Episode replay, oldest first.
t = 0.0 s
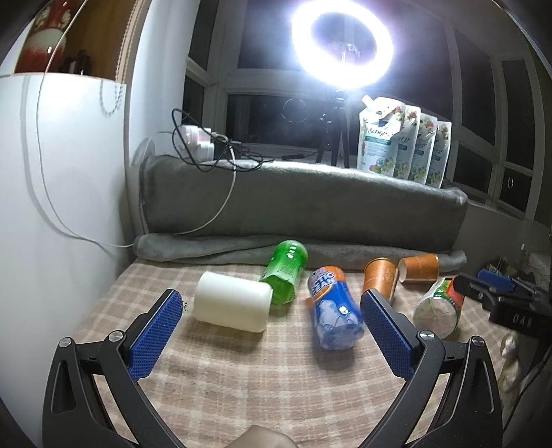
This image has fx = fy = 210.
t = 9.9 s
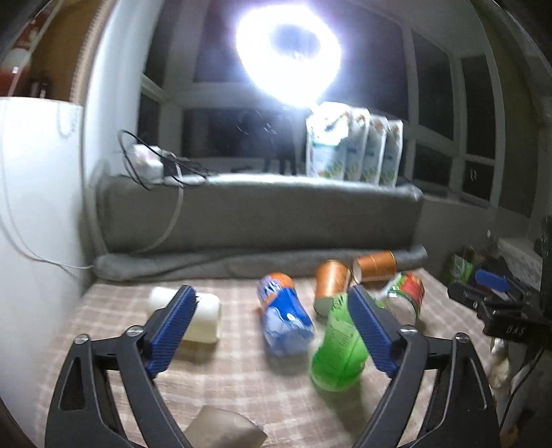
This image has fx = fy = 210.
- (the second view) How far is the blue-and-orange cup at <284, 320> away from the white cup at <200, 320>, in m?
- 0.105 meters
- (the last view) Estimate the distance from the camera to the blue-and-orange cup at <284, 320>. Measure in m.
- 0.243 meters
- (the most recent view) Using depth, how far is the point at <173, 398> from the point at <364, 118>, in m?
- 0.709 meters
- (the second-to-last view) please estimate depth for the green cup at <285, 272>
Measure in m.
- 0.316 meters
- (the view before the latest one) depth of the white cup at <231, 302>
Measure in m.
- 0.246 meters
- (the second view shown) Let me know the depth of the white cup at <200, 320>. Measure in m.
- 0.239 meters
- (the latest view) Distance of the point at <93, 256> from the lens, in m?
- 0.384 meters
